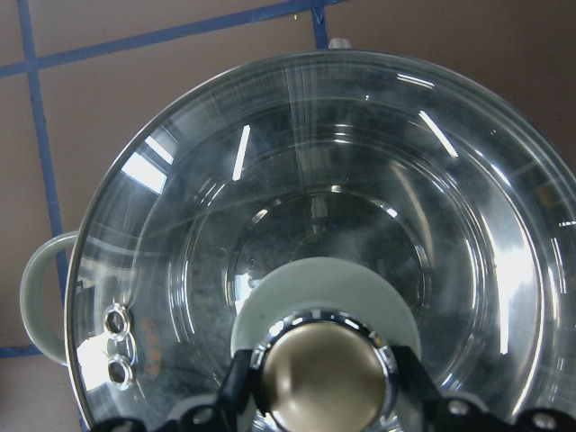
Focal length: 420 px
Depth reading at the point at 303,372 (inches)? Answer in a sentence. I'd estimate 5.2 inches.
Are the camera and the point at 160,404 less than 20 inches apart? Yes
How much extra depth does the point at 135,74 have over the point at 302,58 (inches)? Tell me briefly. Estimated 5.9 inches.
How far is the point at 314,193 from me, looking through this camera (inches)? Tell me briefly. Around 9.9 inches.
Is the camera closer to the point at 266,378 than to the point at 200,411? No
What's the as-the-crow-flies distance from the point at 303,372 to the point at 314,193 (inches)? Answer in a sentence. I'd say 5.3 inches.
